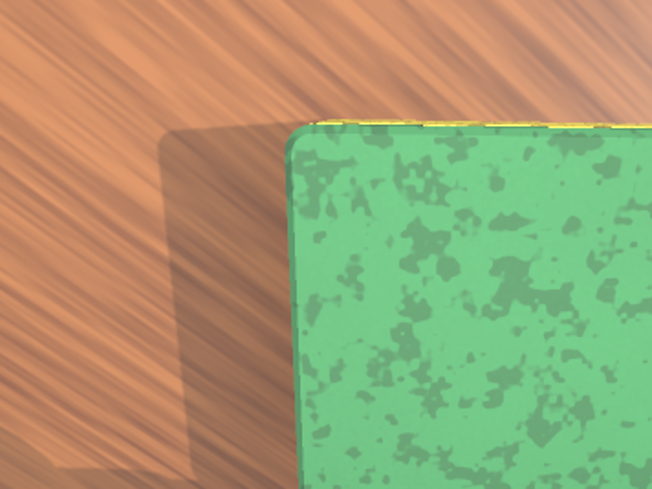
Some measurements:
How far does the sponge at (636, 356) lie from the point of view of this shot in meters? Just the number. 0.073
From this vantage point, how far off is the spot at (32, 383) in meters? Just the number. 0.122
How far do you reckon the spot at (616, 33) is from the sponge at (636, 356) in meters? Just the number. 0.056
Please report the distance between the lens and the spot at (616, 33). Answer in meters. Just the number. 0.096
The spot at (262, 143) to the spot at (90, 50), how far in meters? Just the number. 0.032
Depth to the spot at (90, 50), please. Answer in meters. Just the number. 0.106
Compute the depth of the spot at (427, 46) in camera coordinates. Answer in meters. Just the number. 0.100
